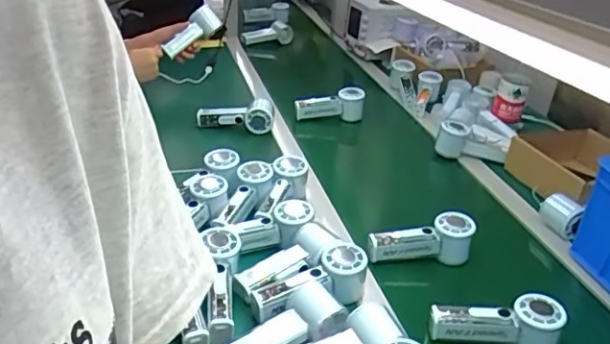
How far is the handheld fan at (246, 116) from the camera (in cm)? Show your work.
Edge pixels: (196, 116), (274, 116)
Physical span ≈ 15.7 cm
Span in the image = 274 - 196 = 78 px
Focal length ≈ 560 px
Distance from the camera = focal length × physical span / span in the image = 560 × 15.7 / 78 = 112.7 cm
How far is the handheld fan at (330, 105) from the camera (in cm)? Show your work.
Edge pixels: (294, 104), (363, 104)
Physical span ≈ 15.3 cm
Span in the image = 363 - 294 = 69 px
Distance from the camera = focal length × physical span / span in the image = 560 × 15.3 / 69 = 124.2 cm
